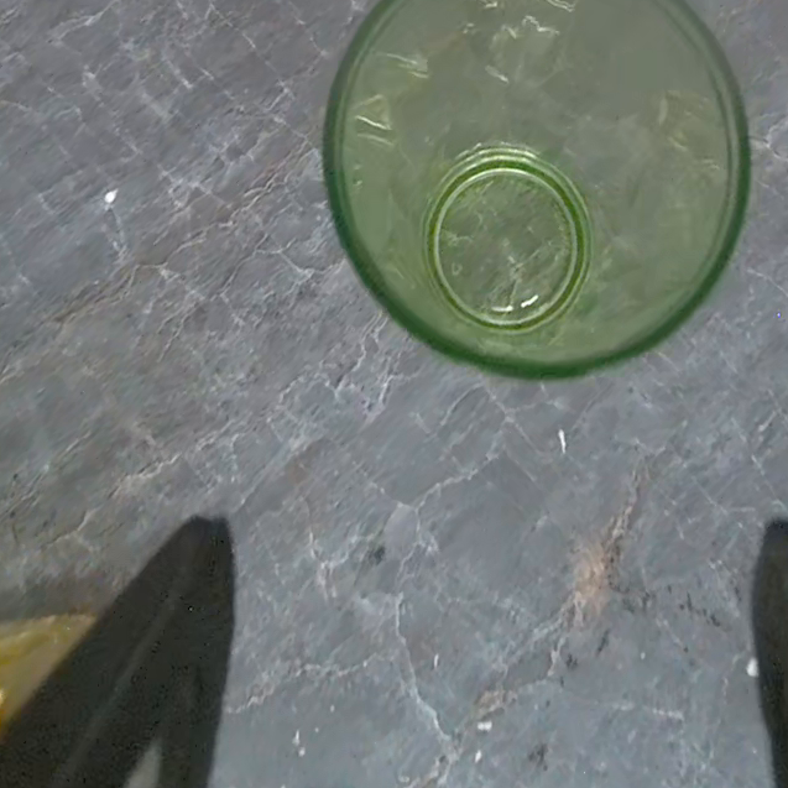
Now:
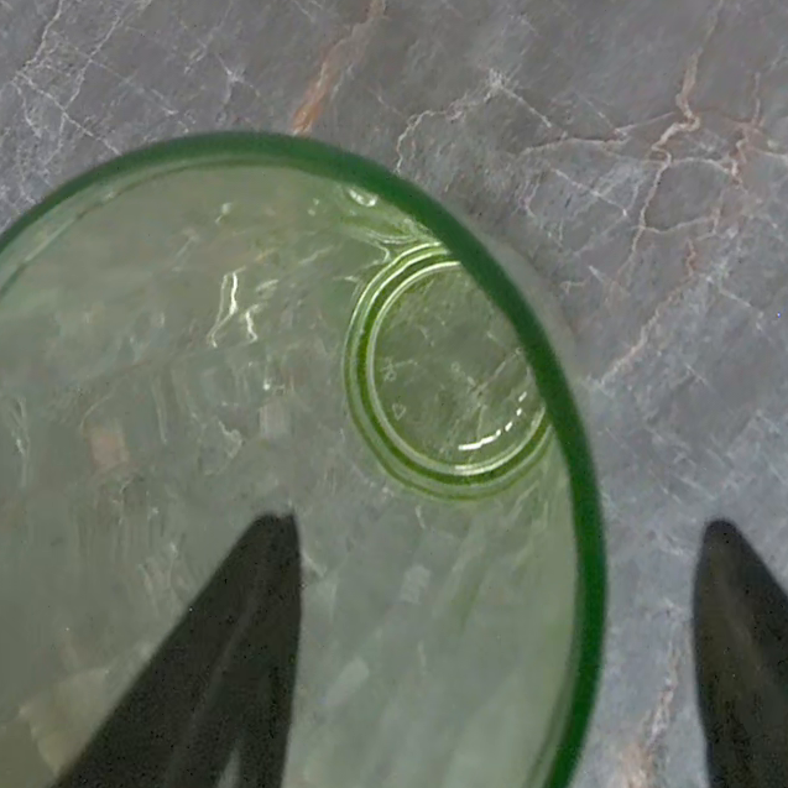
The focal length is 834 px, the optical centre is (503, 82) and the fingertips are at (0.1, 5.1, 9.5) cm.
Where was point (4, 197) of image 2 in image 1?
[147, 58]
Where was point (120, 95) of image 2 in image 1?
[261, 1]
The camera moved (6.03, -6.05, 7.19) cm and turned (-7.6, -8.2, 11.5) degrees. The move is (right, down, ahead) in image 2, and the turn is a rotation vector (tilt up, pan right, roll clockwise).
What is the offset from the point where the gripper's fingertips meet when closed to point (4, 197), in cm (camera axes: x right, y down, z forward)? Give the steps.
Same point in image 1: (147, 58)
Lens distortion: small
With the camera's turn undone = (147, 58) rotated by (7.6, 8.2, -11.5) degrees = (270, 8)
Shift in x = 270 - 4 = 266 px
Pixels from centre = 270 - 503 = -233 px
Depth = (focal length * move right - pixels from centre * move ahead) / shift = (834 * 6.03 - (-233) * 7.19) / 266 = (5029.02 - (-1675.27)) / 266 = 6704.29 / 266 = 25.2 cm
Right of the camera ~ -15.1 cm
Down from the camera ~ 3.2 cm
Offset = (right, down, depth) - fingertips = (-15.1, 3.2, 25.2) - (0.1, 5.1, 9.5) = (-15.2, -1.9, 15.7) cm
If I closed now, would that point be between the fingertips? no
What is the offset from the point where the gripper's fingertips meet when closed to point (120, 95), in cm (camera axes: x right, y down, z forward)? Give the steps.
Same point in image 1: (261, 1)
Lens distortion: small
With the camera's turn undone = (261, 1) rotated by (7.6, 8.2, -11.5) degrees = (360, -70)
Shift in x = 360 - 120 = 240 px
Pixels from centre = 360 - 503 = -143 px
Depth = (focal length * move right - pixels from centre * move ahead) / shift = (834 * 6.03 - (-143) * 7.19) / 240 = (5029.02 - (-1028.17)) / 240 = 6057.19 / 240 = 25.2 cm
Right of the camera = (x - centre x) * depth / focal length = (120 - 503) * 25.2 / 834 = -11.6 cm
Down from the camera = (y - centre y) * depth / focal length = (95 - 82) * 25.2 / 834 = 0.4 cm
Offset = (right, down, depth) - fingertips = (-11.6, 0.4, 25.2) - (0.1, 5.1, 9.5) = (-11.7, -4.7, 15.7) cm
If I closed now, would that point be between the fingertips? no
